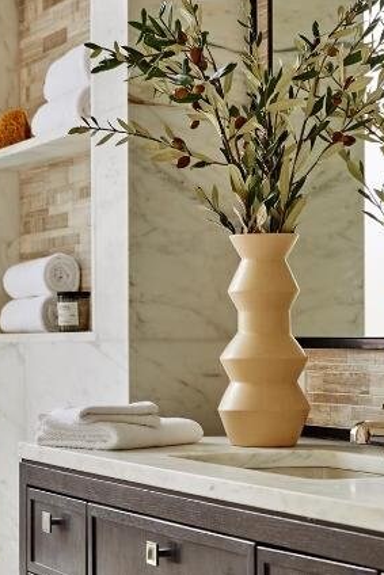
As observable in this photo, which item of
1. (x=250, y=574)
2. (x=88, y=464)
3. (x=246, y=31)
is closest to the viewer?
(x=250, y=574)

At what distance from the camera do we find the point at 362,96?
2.58m

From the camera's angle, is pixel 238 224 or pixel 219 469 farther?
pixel 238 224

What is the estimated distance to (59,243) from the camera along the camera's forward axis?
358 cm

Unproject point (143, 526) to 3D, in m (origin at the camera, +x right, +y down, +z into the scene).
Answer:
(-0.08, 0.41, 2.27)

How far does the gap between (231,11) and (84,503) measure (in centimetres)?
120

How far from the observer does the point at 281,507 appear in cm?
189

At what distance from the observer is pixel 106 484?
7.85 ft

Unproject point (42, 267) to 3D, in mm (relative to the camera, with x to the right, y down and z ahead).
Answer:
(-379, -50, 3364)

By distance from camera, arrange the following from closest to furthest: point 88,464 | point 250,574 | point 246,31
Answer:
point 250,574 → point 88,464 → point 246,31

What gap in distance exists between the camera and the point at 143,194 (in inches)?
115

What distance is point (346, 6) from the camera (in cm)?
271

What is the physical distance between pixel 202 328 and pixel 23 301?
667mm

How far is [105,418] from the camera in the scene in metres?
2.54

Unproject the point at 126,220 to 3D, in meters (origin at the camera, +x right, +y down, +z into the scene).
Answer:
(-0.14, -0.15, 2.90)

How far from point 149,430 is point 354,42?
0.86 m

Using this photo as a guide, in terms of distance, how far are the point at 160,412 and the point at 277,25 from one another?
0.89m

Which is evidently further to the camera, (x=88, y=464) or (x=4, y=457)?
(x=4, y=457)

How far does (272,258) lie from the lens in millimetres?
2536

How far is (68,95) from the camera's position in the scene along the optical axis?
10.6 ft

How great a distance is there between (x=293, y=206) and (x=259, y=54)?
0.45m

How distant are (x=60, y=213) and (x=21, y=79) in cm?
50

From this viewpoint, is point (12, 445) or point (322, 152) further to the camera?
point (12, 445)
